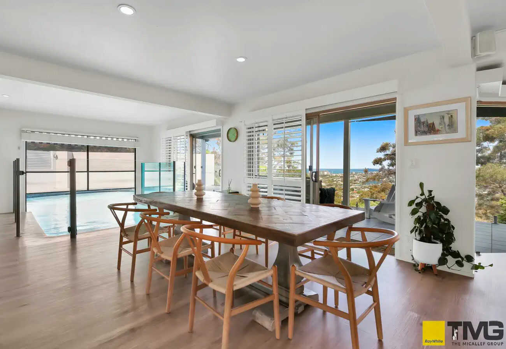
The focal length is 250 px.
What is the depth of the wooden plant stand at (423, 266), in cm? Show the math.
Edge pixels: (417, 267), (437, 270)
Real span ≈ 20.2 cm
Apparent span = √((437 - 417)² + (270 - 267)²) = 20 px
Distance = focal length · real span / apparent span = 250 · 20.2 / 20 = 252.5 cm
